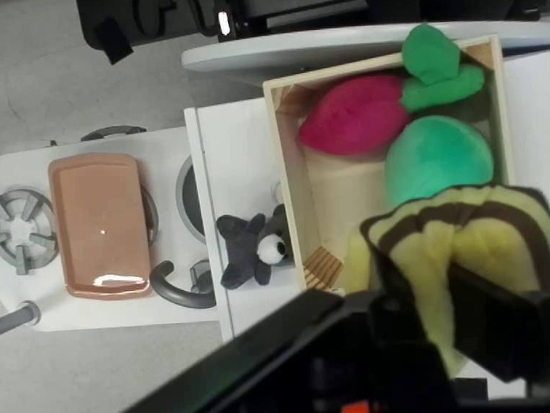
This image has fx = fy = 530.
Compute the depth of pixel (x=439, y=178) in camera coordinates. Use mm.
Roughly 288 millimeters.
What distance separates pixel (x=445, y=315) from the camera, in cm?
Roughly 14.5 centimeters.
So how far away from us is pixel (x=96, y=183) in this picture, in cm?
Roughly 84.5 centimeters.
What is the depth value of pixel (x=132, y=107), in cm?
Roughly 133.3 centimeters.
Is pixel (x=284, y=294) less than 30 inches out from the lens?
Yes.
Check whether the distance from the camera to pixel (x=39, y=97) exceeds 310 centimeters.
No.
